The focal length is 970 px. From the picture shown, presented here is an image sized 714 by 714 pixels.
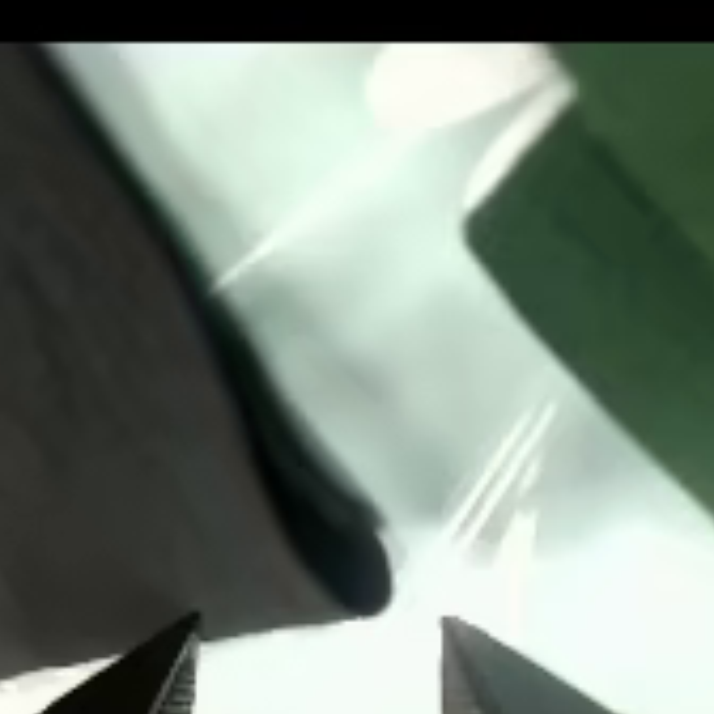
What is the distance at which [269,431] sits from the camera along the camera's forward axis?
191 mm

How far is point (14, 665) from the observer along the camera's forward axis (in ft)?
0.962

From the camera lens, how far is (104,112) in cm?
16.8

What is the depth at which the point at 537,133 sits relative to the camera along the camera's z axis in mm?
134

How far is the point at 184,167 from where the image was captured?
166mm

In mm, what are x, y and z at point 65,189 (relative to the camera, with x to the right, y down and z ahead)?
(-54, -31, 181)

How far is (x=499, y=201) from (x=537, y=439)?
0.138 feet

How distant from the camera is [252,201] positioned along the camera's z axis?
16.3 centimetres

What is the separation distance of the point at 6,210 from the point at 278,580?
0.317 feet

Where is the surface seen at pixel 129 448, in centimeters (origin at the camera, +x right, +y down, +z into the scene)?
(-5.0, 2.0, 21.3)

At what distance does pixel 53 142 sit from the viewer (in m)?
0.176

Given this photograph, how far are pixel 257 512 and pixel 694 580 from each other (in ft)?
0.290

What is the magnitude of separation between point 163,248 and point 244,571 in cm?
8.1

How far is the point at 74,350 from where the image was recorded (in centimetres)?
20.4

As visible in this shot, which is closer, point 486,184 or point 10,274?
point 486,184

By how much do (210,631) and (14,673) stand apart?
97 mm

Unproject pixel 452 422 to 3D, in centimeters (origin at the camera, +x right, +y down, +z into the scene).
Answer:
(1.6, 1.1, 16.8)

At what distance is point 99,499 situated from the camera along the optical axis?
8.97 inches

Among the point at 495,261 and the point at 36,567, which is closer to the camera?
the point at 495,261

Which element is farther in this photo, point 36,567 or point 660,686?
point 36,567
